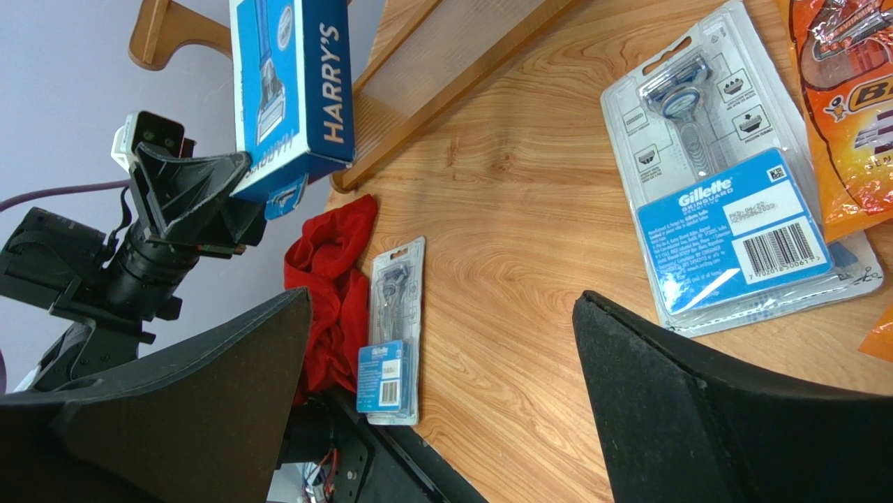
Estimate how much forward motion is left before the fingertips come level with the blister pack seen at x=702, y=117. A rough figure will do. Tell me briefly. That'd be 6 in.
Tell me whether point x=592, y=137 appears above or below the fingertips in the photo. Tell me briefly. In the photo, point x=592, y=137 is above the fingertips.
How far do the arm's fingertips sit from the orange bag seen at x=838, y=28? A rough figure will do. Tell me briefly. The orange bag seen at x=838, y=28 is 10 in away.
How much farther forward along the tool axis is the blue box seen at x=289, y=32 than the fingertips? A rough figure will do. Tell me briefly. Estimated 8 in.
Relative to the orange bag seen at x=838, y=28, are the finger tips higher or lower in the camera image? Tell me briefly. The finger tips are lower in the camera image.
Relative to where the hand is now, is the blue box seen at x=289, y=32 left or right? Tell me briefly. For the blue box seen at x=289, y=32, it's left.
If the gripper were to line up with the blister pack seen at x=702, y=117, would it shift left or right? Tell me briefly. It's right for the blister pack seen at x=702, y=117.
